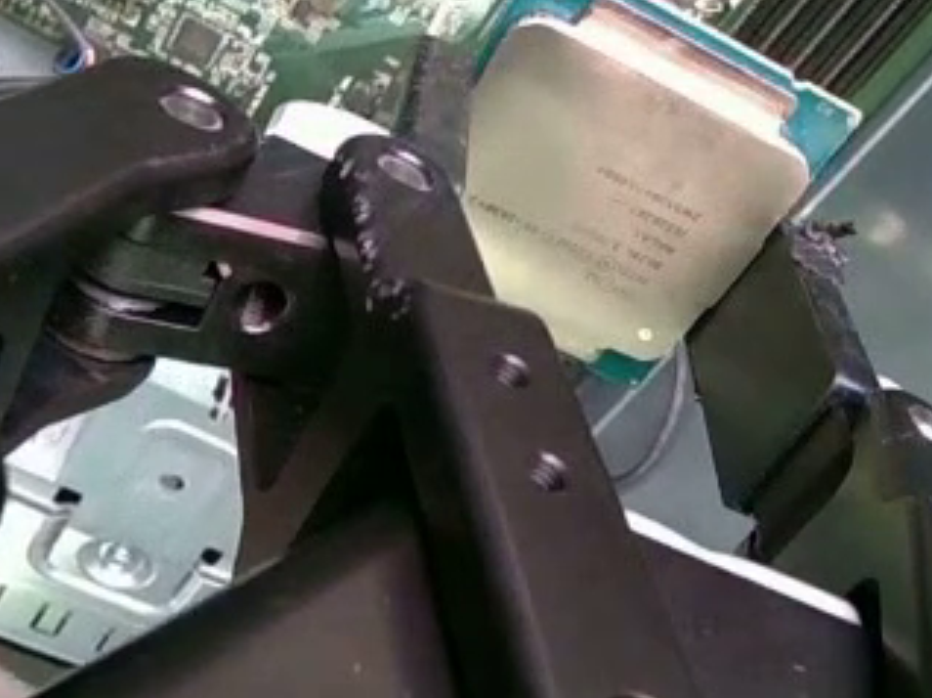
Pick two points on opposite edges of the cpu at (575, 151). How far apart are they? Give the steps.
Actual size ≈ 4.2 cm
Opposite edges: (472, 91), (756, 257)
Apparent size = √((756 - 472)² + (257 - 91)²) = 329 px
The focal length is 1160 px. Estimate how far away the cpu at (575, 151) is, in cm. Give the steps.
Depth = focal length × actual size / apparent size = 1160 × 4.2 / 329 = 14.8 cm
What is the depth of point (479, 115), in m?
0.139
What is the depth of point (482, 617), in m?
0.067
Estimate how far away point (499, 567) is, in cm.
6.8
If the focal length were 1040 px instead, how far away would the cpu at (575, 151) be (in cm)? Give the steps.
Depth = focal length × actual size / apparent size = 1040 × 4.2 / 329 = 13.3 cm
